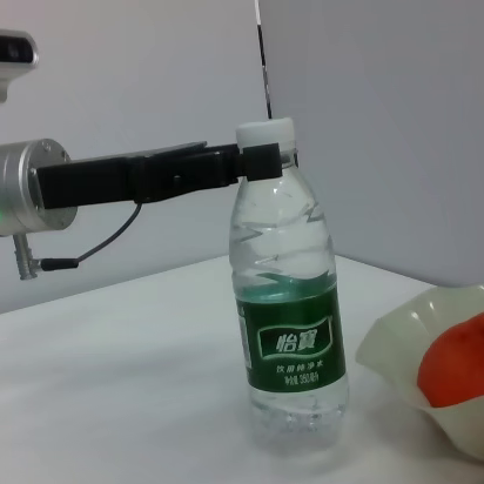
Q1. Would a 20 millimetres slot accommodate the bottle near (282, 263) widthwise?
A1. No

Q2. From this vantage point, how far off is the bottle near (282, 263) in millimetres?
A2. Roughly 387 millimetres

